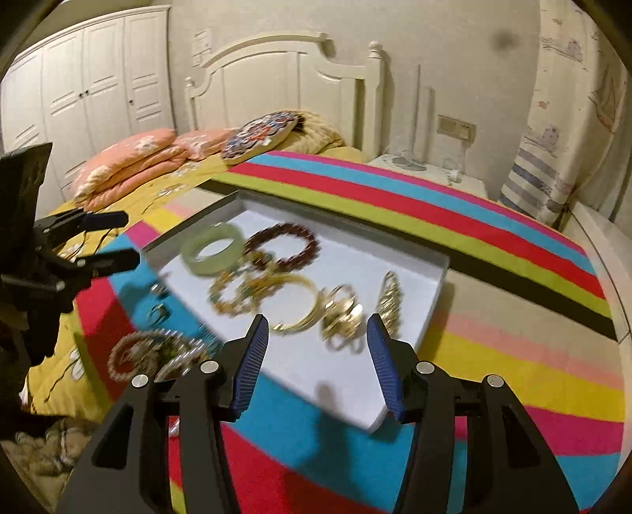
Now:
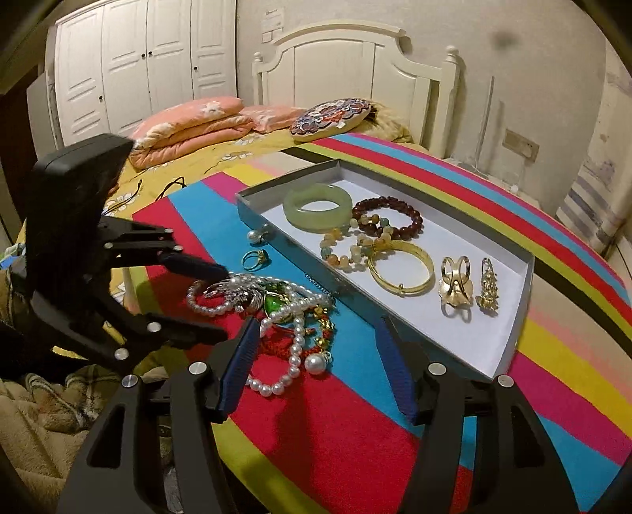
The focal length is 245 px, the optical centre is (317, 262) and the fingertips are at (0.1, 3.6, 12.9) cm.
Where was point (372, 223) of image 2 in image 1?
[257, 259]
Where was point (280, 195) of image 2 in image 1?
[179, 243]
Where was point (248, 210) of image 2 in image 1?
[149, 265]
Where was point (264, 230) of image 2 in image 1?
[164, 283]
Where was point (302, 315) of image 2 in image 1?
[190, 364]
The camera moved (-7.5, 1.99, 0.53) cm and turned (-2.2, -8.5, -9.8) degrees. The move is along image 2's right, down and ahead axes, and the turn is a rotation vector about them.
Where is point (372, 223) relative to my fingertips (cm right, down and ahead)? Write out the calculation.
Match in image 1: (257, 259)
Lens distortion: small
Corrected for the turn = (257, 259) rotated by (2.2, 8.5, 9.8) degrees = (296, 243)
Shift in x = 296 − 372 = -76 px
Pixels from centre = 296 − 317 = -21 px
Depth = (focal length × move right − pixels from centre × move ahead) ÷ shift = (245 × (-7.5) − (-21) × 0.53) ÷ (-76) = (-1837.5 − (-11.13)) ÷ (-76) = -1826.37 ÷ (-76) = 24.0 cm
Right of the camera = (x − centre x) × depth ÷ focal length = (372 − 317) × 24.0 ÷ 245 = 5.4 cm
Down from the camera = (y − centre y) × depth ÷ focal length = (223 − 262) × 24.0 ÷ 245 = -3.8 cm
Offset = (right, down, depth) − fingertips = (5.4, -3.8, 24.0) − (0.1, 3.6, 12.9) = (5.3, -7.4, 11.1) cm
If I closed now, would that point be between the fingertips? no
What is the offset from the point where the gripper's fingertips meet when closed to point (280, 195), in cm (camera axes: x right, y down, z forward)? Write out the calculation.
Match in image 1: (179, 243)
Lens distortion: too large to triangulate
Depth ≈ 29.0 cm
Right of the camera ≈ -4.6 cm
Down from the camera ≈ -8.2 cm
Offset = (right, down, depth) − fingertips = (-4.6, -8.2, 29.0) − (0.1, 3.6, 12.9) = (-4.7, -11.8, 16.1) cm
If I closed now, would that point be between the fingertips? no
